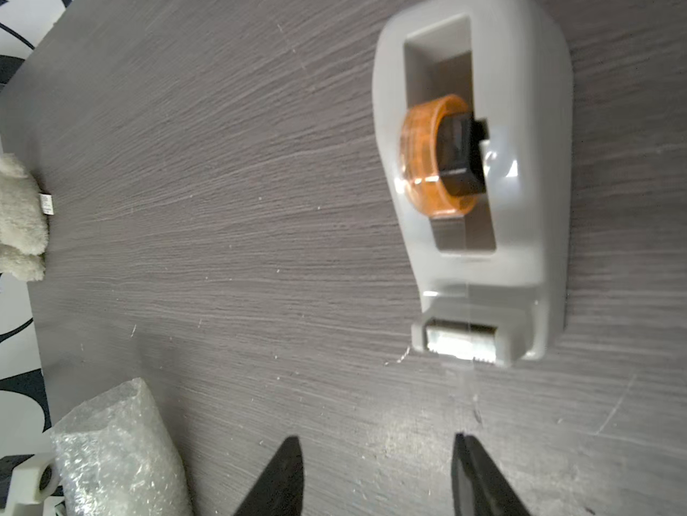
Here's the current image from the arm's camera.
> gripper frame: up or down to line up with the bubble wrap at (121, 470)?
Down.
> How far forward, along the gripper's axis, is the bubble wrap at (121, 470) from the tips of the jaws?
123 mm.
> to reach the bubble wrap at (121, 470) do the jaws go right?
No.
